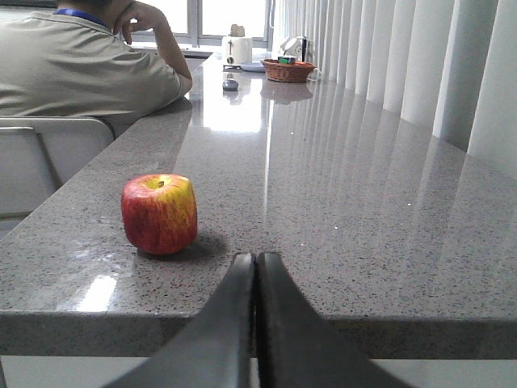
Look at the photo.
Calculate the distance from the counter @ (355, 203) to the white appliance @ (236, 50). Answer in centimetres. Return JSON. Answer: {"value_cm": 185.3}
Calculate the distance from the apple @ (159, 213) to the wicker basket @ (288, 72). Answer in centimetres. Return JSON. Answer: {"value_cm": 148.8}
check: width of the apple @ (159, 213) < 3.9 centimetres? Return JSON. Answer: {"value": false}
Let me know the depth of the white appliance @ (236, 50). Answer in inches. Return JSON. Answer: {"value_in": 86.4}
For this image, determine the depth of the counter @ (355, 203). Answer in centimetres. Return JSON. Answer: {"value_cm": 51.0}
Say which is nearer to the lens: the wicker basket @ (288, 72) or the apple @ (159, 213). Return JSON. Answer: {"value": "apple"}
